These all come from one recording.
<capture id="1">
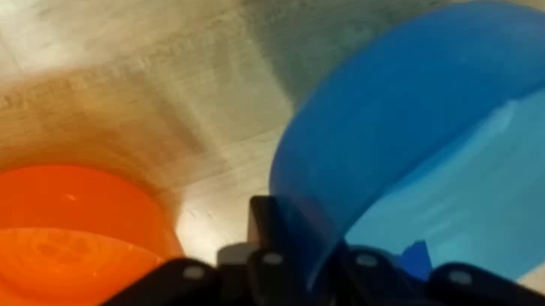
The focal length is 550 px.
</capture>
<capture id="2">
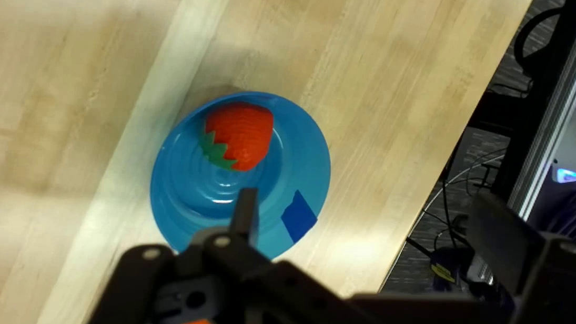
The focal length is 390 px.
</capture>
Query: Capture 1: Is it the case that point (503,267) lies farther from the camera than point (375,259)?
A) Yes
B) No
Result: A
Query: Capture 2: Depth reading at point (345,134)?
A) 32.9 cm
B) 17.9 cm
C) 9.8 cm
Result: A
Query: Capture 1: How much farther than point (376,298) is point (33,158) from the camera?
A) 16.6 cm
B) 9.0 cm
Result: B
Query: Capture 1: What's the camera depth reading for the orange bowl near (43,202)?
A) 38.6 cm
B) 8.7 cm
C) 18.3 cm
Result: C
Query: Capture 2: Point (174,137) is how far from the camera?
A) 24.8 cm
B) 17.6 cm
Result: A
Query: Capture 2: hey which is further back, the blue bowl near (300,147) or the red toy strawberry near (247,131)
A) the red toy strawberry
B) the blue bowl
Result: B
